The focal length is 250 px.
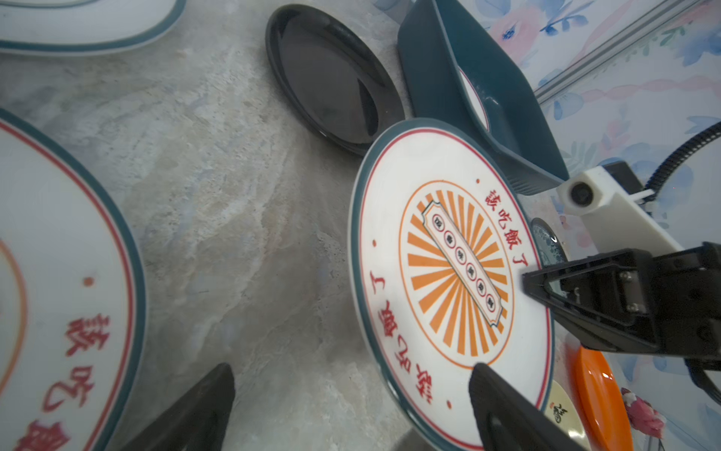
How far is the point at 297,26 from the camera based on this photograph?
220 millimetres

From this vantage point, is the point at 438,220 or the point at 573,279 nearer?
the point at 438,220

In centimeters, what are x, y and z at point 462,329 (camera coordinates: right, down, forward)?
(6.3, 5.5, 14.7)

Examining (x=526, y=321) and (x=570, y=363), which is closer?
(x=526, y=321)

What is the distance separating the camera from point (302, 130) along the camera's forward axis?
20.4 cm

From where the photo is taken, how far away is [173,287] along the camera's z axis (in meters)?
0.123

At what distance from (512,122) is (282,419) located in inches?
24.53

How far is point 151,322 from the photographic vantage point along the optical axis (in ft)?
0.379

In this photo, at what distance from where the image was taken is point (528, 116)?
0.510m

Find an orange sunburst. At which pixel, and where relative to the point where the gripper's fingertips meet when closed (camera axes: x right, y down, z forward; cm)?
(448,273), offset (5.7, -2.5, 5.9)

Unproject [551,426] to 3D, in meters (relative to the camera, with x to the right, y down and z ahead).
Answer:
(0.050, 0.047, 0.064)

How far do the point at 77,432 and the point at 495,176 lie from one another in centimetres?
26.1

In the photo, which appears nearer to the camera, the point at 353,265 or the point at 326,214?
the point at 353,265

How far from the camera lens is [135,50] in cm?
14.8

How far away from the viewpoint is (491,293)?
17.4 centimetres

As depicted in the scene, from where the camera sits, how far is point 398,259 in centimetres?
13.3

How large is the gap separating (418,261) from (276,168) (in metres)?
0.114

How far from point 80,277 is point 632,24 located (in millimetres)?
938
